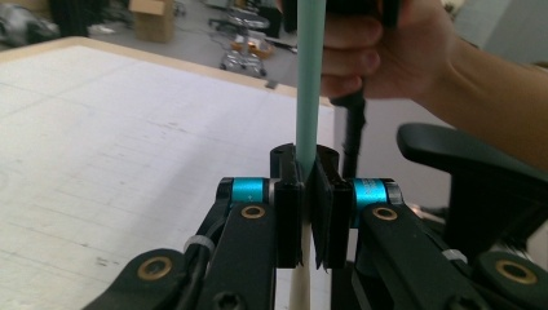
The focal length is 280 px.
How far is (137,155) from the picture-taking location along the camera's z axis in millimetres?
296

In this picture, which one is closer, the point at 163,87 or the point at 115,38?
the point at 163,87

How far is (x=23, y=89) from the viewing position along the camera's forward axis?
363 millimetres

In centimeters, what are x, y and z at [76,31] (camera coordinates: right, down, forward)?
(-88.2, -55.3, 124.4)

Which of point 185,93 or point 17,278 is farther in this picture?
point 185,93

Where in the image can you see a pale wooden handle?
[300,286]

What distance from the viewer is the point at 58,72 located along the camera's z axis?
0.421 metres

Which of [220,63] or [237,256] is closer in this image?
[237,256]

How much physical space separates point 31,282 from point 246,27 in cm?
225.3

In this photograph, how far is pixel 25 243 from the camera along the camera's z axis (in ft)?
0.645

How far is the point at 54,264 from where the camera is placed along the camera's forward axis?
0.618ft

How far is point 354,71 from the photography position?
0.167m

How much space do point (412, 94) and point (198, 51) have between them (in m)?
2.840

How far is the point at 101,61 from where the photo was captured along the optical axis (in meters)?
0.486

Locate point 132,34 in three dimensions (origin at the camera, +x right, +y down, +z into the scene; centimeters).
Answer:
(-144.6, -123.4, 284.2)

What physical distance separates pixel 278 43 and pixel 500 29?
2155 millimetres

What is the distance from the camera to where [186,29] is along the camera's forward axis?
10.851 ft

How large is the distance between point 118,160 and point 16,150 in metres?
0.093
